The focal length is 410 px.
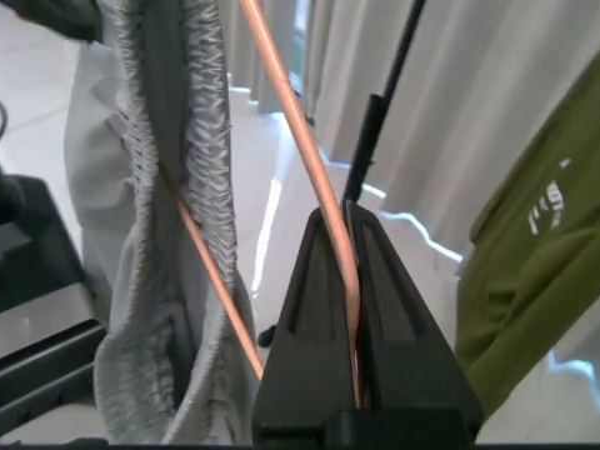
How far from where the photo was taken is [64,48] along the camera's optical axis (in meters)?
2.38

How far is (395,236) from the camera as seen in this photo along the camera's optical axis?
1670 mm

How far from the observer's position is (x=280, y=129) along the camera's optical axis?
2.10 m

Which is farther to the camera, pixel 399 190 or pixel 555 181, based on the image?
pixel 399 190

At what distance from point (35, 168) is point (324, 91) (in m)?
1.27

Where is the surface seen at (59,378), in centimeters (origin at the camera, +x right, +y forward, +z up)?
(-22.4, 37.5, -14.3)

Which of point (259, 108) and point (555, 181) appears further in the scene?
point (259, 108)

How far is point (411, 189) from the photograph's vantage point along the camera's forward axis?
1668 mm

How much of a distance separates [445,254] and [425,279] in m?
0.18

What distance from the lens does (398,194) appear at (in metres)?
1.70

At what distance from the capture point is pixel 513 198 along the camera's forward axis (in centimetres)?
72.2

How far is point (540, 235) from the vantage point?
0.58 metres

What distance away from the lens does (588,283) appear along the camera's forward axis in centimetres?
43.8

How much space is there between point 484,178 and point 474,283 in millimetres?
755

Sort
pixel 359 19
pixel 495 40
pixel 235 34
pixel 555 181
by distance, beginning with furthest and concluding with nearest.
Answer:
pixel 235 34, pixel 359 19, pixel 495 40, pixel 555 181

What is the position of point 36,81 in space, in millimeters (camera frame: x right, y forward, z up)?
(-1351, 2068, 735)

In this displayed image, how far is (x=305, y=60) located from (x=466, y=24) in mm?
846

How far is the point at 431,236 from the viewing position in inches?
65.32

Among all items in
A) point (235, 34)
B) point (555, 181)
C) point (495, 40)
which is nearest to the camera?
point (555, 181)

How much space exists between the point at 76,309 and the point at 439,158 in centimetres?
140.6

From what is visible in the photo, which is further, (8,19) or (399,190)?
(8,19)

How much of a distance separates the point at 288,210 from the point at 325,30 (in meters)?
0.82

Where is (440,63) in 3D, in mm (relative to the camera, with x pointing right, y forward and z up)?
(477, 1359, 550)
